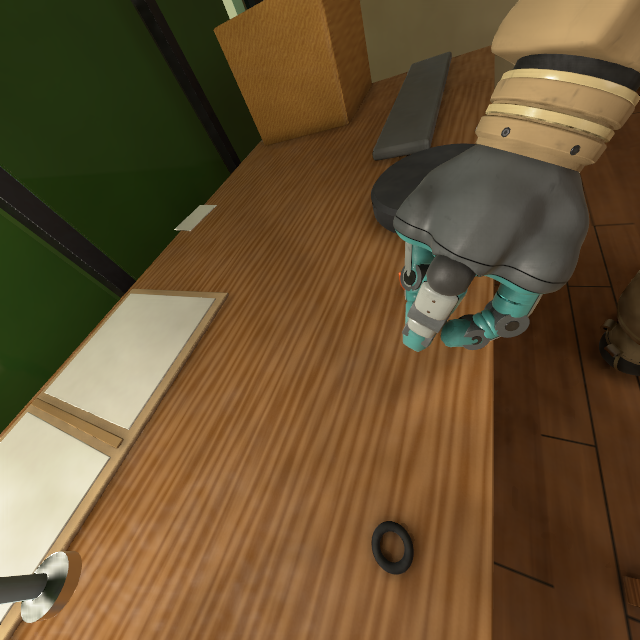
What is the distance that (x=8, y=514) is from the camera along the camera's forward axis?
1.335 ft

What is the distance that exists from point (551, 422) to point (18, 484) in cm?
129.3

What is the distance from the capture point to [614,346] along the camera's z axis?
814mm

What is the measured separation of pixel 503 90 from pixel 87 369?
741 mm

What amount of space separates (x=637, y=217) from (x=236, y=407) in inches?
70.99

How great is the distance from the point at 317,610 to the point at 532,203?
351 millimetres

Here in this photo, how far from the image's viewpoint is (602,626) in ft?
2.032

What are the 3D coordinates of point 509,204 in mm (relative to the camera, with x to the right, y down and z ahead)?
(89, -54, 128)

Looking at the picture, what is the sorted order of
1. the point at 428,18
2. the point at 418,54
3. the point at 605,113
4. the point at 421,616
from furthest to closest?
the point at 418,54
the point at 428,18
the point at 421,616
the point at 605,113

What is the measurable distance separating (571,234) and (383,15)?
2755mm

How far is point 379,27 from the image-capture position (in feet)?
6.441

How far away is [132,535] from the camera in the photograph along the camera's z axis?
339mm

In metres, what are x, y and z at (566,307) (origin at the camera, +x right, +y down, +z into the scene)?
(0.962, -0.049, 1.066)

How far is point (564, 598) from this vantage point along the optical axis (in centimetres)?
65.9

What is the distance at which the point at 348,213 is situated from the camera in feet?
1.997

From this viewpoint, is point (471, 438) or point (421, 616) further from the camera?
point (471, 438)

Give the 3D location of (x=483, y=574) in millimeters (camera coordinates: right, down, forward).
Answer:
(135, 210, 225)

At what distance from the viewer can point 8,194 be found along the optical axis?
686mm

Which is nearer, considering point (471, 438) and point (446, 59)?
point (471, 438)

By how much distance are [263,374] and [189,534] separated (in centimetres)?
20.5

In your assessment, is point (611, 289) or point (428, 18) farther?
point (428, 18)

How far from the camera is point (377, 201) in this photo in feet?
1.692

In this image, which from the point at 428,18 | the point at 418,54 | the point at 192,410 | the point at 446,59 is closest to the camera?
the point at 192,410
